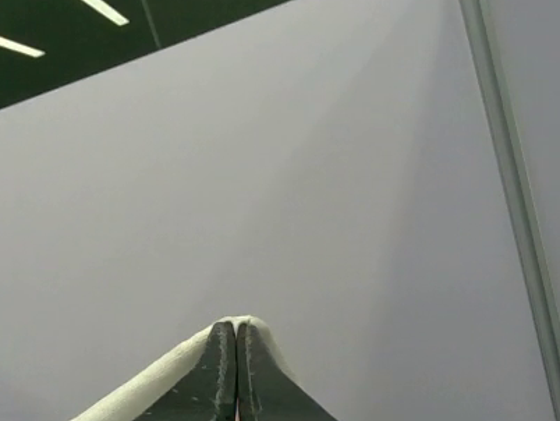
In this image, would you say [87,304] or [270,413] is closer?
[270,413]

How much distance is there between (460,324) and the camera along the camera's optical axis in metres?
0.886

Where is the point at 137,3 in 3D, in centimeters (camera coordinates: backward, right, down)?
(-258.2, -66.5, -95.6)

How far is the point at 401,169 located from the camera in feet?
2.813

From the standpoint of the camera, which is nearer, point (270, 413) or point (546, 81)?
point (270, 413)

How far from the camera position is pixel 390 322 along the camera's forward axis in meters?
0.891

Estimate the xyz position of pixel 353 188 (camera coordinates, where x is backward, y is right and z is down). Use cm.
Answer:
(-86.5, 11.2, -3.2)

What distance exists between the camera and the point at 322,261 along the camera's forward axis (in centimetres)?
88.2

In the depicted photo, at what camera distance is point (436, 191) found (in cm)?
85.9

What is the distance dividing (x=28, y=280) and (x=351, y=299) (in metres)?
0.552

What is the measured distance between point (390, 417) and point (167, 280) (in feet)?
1.457

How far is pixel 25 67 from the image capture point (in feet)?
9.078

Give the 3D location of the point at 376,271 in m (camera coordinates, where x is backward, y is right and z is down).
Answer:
(-0.880, 0.154, 0.098)

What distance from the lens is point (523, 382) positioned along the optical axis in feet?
2.934

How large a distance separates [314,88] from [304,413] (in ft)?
2.610

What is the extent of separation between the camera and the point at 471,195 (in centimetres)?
85.8

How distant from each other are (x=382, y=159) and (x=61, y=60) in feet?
7.677

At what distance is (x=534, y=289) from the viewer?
864 millimetres

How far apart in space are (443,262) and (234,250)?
0.332 metres

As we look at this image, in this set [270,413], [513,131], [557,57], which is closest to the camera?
[270,413]

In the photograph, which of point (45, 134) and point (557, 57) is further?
point (45, 134)

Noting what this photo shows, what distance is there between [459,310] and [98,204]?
0.611 m

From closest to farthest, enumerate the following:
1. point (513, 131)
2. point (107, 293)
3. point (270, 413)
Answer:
point (270, 413), point (513, 131), point (107, 293)
